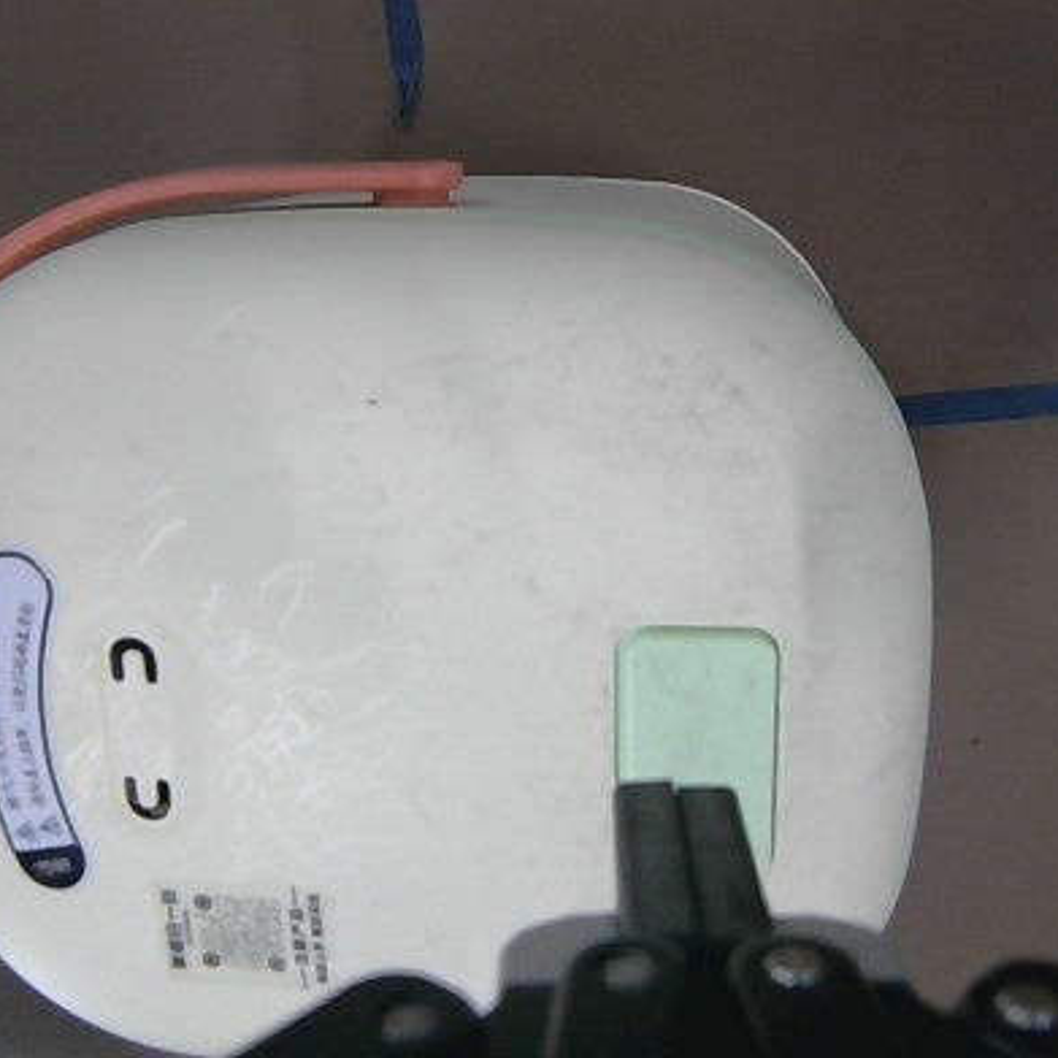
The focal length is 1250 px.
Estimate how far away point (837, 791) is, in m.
0.204
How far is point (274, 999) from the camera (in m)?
0.221
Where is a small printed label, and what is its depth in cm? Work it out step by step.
Pixel: (217, 934)
Edge pixels: (164, 932), (329, 940)
Apparent size = sqrt((329 - 164)**2 + (940 - 932)**2) = 165 px
True size ~ 3.0 cm
Depth = focal length * true size / apparent size = 1250 * 3.0 / 165 = 22.7 cm
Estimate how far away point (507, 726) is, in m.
0.202
